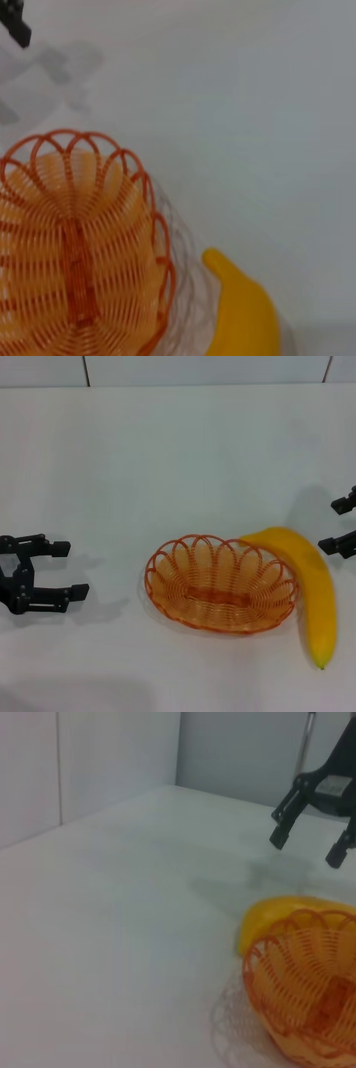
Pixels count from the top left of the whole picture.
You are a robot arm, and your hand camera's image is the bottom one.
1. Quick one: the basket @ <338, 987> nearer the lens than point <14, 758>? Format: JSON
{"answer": true}
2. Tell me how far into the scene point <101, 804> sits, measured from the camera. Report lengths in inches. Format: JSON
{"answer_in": 31.6}
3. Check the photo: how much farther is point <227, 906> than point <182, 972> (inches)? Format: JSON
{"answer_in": 4.7}
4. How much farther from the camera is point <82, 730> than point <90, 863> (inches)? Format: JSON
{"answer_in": 3.9}
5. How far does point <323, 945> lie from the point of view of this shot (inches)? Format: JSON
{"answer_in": 15.4}
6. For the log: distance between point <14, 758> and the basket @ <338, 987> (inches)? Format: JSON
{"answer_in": 18.9}
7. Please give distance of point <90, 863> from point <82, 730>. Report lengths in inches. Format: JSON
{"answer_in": 9.1}
